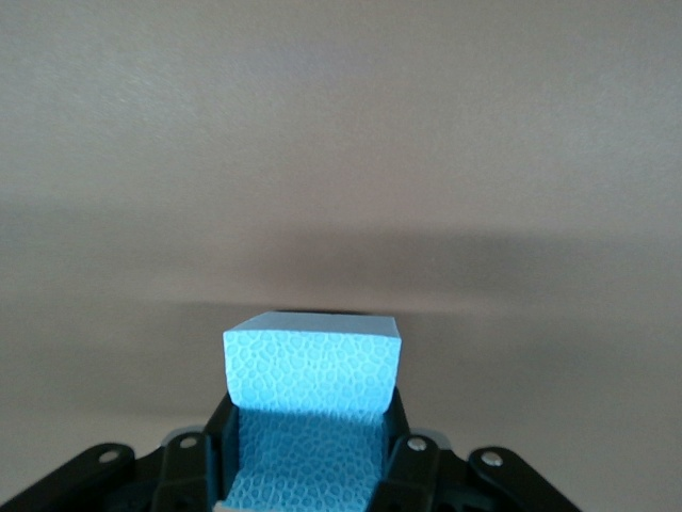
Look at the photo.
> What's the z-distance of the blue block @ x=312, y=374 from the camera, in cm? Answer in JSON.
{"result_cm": 14.0}
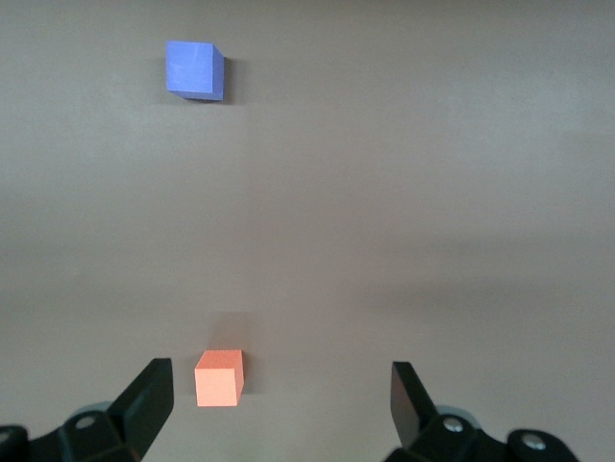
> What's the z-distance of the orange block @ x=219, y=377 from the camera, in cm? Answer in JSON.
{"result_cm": 55.3}
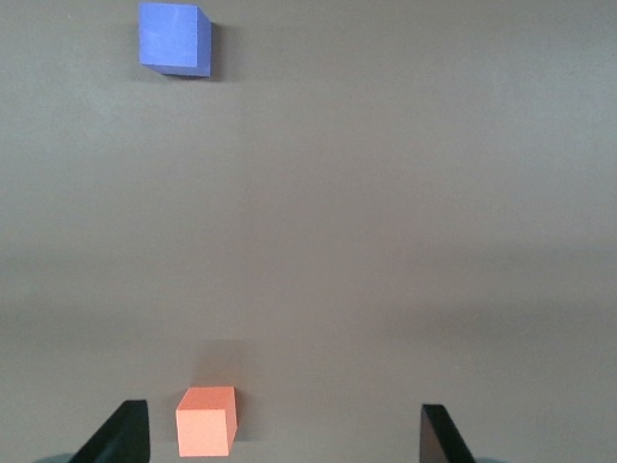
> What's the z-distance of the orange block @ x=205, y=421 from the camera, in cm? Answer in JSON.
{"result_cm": 55.0}
